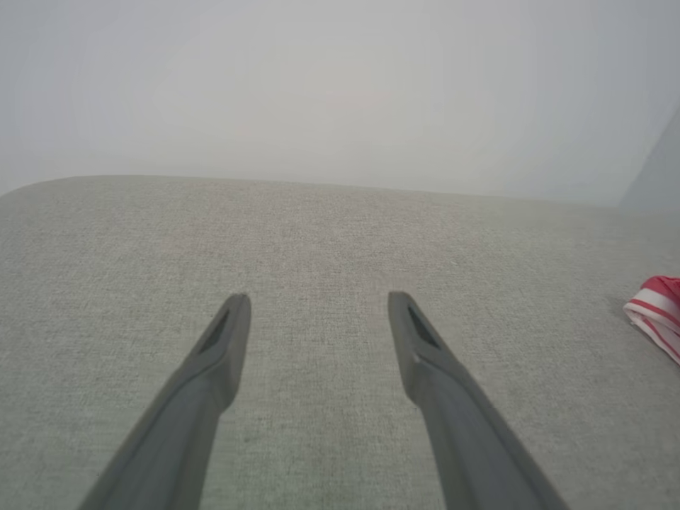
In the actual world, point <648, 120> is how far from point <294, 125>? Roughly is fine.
0.61 metres.
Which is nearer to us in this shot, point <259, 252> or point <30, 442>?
Point <30, 442>.
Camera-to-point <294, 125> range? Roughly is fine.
0.57 metres.
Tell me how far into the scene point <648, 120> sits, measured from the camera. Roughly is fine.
0.61 metres.
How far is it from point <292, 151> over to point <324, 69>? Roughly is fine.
0.13 metres.
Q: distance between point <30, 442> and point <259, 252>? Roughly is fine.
0.17 metres.
